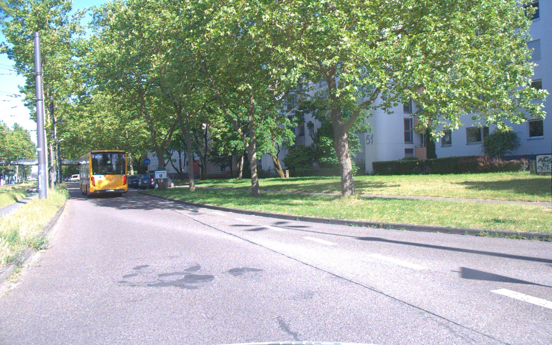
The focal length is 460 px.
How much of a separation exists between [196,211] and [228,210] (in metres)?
1.31

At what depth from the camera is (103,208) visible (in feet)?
74.1

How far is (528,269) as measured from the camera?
270 inches

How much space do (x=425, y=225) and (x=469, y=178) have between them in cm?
1545

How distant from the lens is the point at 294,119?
52.1 meters

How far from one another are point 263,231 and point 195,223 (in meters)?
3.57

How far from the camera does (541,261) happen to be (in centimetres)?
750

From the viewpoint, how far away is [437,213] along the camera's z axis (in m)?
13.8

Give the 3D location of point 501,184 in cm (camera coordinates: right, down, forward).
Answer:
(1057, 69, 2224)

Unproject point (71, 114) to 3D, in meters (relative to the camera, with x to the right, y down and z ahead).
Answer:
(-21.10, -5.29, 46.91)

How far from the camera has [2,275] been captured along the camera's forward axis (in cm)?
671

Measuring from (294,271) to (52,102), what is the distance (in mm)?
34800

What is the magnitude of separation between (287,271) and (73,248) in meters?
5.35

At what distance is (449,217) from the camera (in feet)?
42.0

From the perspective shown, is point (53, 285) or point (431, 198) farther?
point (431, 198)

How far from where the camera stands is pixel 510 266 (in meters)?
7.18

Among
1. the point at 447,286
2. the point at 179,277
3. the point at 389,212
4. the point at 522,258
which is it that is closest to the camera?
the point at 447,286

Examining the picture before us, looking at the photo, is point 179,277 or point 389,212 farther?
point 389,212

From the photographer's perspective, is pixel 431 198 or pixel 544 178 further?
pixel 544 178

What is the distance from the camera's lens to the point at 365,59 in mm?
15144

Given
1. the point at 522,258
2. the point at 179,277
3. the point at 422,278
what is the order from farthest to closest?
the point at 522,258, the point at 179,277, the point at 422,278

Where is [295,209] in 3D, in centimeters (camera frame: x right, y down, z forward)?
(53, 135, 1661)

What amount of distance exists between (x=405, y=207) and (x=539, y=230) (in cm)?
585
